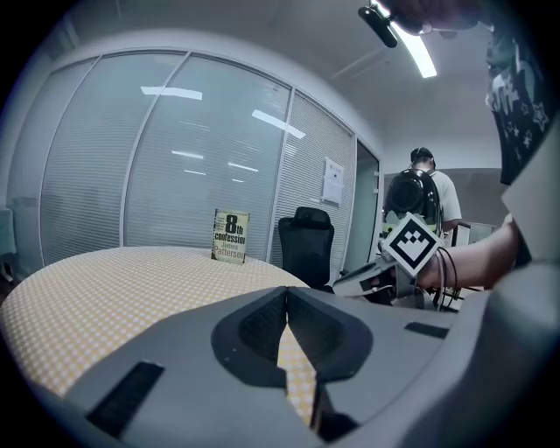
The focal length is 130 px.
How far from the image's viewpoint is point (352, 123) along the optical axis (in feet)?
5.11

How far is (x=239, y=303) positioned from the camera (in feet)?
0.24

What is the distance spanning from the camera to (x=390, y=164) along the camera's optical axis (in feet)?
6.70

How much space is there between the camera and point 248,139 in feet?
2.97

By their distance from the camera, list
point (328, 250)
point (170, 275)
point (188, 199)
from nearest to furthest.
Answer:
point (170, 275) < point (188, 199) < point (328, 250)

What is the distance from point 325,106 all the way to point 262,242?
1717 millimetres

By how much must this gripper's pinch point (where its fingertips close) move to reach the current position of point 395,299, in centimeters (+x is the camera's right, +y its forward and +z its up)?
(18.0, 5.0, -7.4)

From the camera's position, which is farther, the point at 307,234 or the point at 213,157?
the point at 307,234

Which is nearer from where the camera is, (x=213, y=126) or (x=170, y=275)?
(x=170, y=275)

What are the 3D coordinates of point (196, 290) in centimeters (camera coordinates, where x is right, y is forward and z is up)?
(-25.4, 32.7, -20.2)

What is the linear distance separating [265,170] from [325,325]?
107.0 cm

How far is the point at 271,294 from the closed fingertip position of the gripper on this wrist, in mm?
25

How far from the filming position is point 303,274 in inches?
40.46

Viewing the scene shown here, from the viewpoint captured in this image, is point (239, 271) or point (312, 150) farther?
point (312, 150)

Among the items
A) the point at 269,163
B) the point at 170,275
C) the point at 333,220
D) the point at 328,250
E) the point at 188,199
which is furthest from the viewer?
the point at 333,220

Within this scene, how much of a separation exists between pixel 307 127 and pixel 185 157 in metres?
1.16

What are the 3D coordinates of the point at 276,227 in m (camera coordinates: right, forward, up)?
(-0.041, 1.097, -0.031)

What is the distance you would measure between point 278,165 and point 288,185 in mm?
184

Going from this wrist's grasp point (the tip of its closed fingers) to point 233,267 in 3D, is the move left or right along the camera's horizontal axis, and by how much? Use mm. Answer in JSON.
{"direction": "left", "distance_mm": 226}

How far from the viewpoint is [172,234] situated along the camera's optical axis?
72.1cm

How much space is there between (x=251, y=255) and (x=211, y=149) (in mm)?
849

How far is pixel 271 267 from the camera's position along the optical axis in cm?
63.3

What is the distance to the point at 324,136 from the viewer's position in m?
1.30

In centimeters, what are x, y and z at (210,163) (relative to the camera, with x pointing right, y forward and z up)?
(-49.1, 79.8, 41.5)

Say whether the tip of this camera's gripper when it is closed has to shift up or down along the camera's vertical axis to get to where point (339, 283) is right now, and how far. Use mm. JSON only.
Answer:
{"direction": "down", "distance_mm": 60}

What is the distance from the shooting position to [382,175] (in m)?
2.09

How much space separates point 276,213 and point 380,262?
36.85 inches
